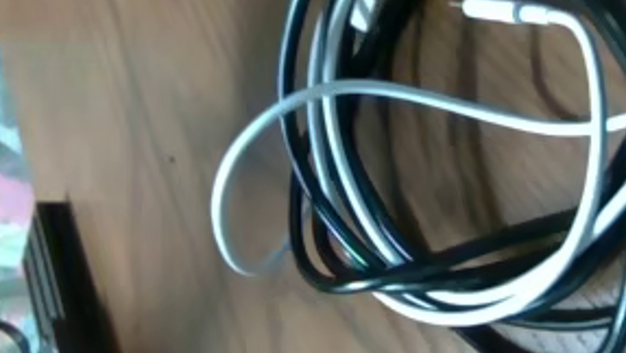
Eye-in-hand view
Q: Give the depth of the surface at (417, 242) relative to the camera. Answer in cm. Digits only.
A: 20.5
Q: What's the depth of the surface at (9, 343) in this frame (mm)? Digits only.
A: 1150
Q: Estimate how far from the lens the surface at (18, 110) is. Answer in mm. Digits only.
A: 657
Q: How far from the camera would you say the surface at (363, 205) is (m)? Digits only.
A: 0.183
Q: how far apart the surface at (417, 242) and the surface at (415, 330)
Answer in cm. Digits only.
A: 2.5
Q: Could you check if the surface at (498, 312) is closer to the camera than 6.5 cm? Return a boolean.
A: false
